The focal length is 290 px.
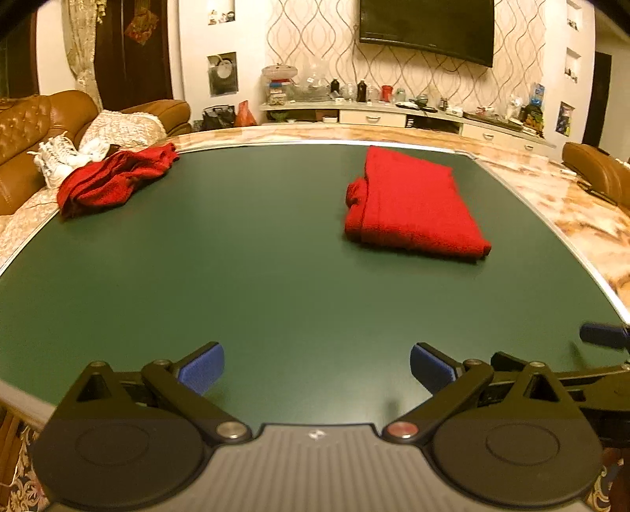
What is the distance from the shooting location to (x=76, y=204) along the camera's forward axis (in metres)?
0.33

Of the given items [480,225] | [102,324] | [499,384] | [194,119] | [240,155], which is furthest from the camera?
[194,119]

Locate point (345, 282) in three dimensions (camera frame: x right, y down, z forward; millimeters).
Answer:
(23, 9, 229)

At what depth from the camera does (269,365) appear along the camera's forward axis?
0.561 ft

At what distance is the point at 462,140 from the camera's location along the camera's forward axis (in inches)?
26.92

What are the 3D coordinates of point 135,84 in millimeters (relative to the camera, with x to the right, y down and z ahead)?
(-1567, -1618, 1774)

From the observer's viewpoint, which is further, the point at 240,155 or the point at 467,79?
the point at 467,79

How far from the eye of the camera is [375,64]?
156.6 cm

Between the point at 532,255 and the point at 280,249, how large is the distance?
10.78 inches

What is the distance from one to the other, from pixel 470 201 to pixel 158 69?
8.483 ft

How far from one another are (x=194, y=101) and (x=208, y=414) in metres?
2.38

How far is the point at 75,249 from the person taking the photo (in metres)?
0.27

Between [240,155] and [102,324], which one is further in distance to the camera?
[240,155]

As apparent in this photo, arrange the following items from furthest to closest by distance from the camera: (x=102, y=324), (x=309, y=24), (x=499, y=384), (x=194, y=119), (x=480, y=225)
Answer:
(x=194, y=119) → (x=309, y=24) → (x=480, y=225) → (x=102, y=324) → (x=499, y=384)

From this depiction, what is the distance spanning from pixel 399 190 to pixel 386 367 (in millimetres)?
196

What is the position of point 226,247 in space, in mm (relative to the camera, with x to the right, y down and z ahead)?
(-84, -22, 266)

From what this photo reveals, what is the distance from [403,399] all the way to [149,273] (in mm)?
231

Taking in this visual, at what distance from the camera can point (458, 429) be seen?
54 mm

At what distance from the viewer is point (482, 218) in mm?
321

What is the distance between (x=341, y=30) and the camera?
4.674ft

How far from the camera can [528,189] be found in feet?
1.46

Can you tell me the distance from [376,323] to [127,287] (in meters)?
0.21

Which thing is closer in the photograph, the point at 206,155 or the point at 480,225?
the point at 480,225
